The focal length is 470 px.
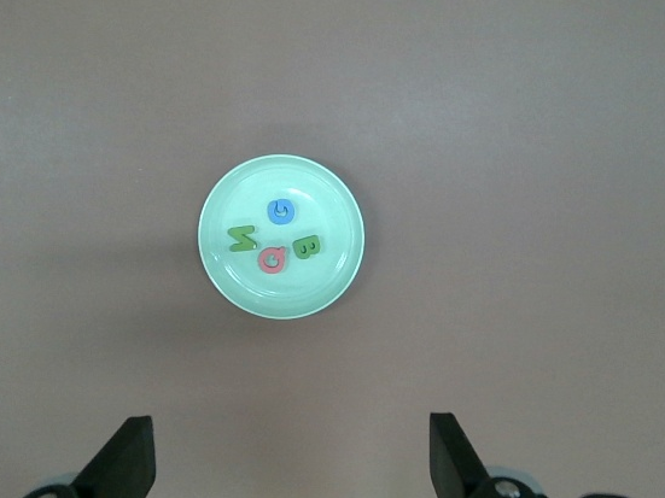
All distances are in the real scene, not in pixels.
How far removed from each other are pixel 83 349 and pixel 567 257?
0.638 m

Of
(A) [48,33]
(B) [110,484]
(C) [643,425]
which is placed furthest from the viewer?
(C) [643,425]

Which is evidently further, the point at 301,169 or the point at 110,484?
the point at 301,169

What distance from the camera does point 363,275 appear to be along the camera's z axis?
0.592 meters

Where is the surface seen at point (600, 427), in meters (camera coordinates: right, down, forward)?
(0.359, 0.240, 0.626)

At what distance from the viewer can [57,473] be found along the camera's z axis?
64.1 cm

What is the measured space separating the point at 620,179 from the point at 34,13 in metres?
0.728

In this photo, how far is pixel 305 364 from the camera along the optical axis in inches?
24.11

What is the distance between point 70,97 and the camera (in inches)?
21.86

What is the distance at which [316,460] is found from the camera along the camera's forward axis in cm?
63.6

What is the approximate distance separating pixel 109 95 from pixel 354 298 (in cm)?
38.9

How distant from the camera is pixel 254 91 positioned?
55.4cm

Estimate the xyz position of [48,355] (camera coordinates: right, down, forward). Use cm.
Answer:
(-38.1, 14.3, 61.3)

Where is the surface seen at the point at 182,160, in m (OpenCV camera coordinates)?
(-0.183, -0.108, 0.567)

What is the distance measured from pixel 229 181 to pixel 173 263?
0.433 ft

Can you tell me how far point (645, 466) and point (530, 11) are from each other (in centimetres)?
61.0

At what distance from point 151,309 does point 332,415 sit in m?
0.278

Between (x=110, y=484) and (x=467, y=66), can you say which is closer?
(x=110, y=484)

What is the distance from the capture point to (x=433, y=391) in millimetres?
618

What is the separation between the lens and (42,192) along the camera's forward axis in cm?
57.2

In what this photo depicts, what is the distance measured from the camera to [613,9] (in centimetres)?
53.9

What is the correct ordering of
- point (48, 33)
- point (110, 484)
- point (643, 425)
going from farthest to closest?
point (643, 425), point (48, 33), point (110, 484)

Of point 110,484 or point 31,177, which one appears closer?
point 110,484
